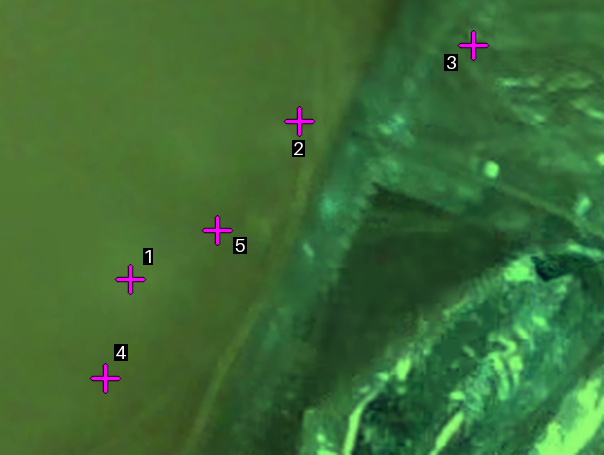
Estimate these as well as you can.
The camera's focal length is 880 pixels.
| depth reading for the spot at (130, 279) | 23.7 centimeters |
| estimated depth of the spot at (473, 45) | 25.7 centimeters |
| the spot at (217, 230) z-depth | 25.4 centimeters |
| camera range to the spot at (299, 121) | 26.4 centimeters |
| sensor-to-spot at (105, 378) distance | 24.2 centimeters |
